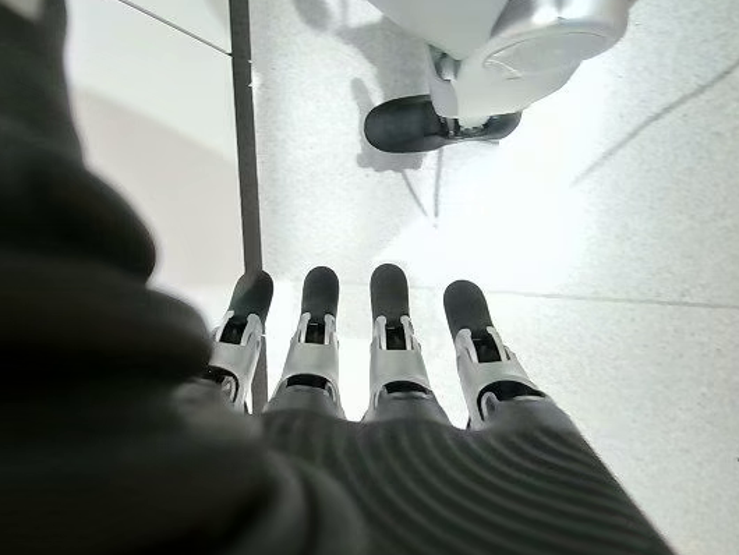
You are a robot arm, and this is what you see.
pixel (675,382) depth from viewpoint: 505 mm
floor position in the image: (637,229)
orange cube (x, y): not visible
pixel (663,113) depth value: 462 mm
